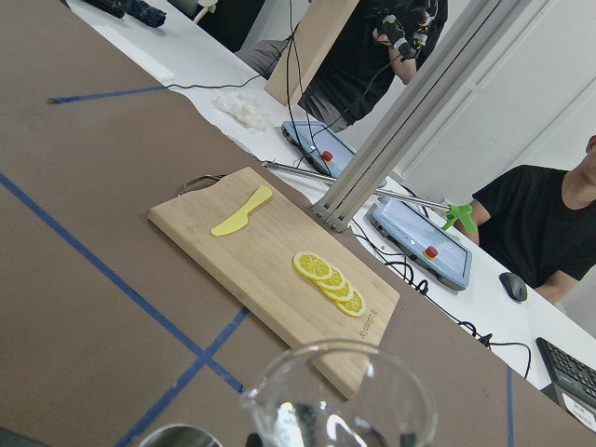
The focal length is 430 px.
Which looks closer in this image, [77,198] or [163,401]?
[163,401]

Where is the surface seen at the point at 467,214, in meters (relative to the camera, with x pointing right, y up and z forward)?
(0.481, 0.021, 1.228)

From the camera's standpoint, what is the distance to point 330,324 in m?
0.548

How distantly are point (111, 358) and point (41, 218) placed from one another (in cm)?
17.8

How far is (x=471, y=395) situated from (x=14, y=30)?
90.1cm

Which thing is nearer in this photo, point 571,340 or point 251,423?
point 251,423

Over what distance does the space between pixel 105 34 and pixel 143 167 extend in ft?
2.122

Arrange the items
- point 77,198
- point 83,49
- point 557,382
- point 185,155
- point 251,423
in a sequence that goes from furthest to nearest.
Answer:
point 557,382 > point 83,49 > point 185,155 > point 77,198 > point 251,423

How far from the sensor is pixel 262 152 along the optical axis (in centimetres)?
105.7

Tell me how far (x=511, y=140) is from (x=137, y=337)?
2384 mm

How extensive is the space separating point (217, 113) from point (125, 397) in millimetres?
827

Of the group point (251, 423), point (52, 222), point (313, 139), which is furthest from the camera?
point (313, 139)

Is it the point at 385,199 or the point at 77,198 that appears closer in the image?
the point at 77,198

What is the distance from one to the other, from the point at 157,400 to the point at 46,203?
0.252 m

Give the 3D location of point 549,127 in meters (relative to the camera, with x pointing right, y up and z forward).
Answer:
(1.307, 0.495, 2.240)

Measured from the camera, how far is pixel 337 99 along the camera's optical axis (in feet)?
5.244

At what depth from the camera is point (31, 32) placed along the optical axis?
0.703 metres

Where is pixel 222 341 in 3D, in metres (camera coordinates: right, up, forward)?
(-0.083, -0.129, 0.464)

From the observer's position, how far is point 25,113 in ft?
1.830

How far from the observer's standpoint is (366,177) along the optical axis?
68.8 cm

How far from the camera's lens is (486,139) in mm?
2372

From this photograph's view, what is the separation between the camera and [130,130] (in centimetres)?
65.1

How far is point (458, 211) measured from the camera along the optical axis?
121.5cm
